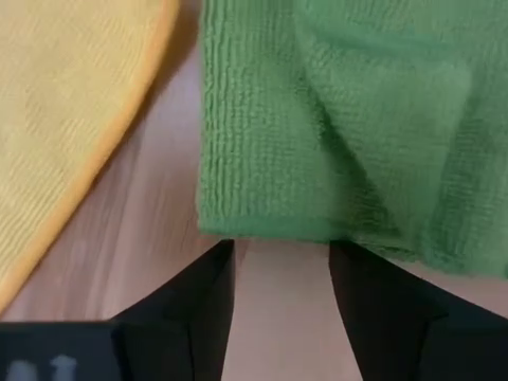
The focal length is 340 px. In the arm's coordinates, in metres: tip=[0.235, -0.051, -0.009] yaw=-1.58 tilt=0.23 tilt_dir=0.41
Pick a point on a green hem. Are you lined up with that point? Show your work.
Green hem: pixel (331, 229)
Going straight down, the gripper lands at: (280, 247)
Error right in the image ≈ 0.016 m
Error up in the image ≈ 0.009 m
Image right, in the arm's axes = (cos(yaw), sin(yaw)) = (cos(-1.58), sin(-1.58)) = (-0.009, -1.000)
Image up, in the arm's axes = (-sin(yaw), cos(yaw)) = (1.000, -0.009)
Move = error right × image right + error up × image up = 0.016 × (-0.009, -1.000) + 0.009 × (1.000, -0.009) = (0.009, -0.016) m
Target = tip + move = (0.235, -0.051) + (0.009, -0.016) = (0.244, -0.067) m
Length of the move = √(0.009² + (-0.016)²) = 0.018 m
Lined up (within 0.02 m)? 0.018 < 0.02, so yes
